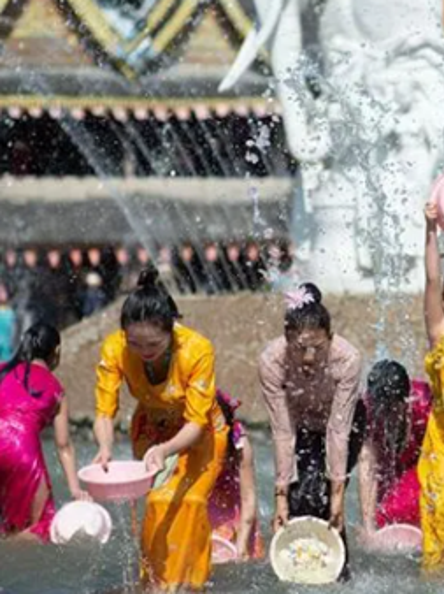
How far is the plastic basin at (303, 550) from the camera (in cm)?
1333.0
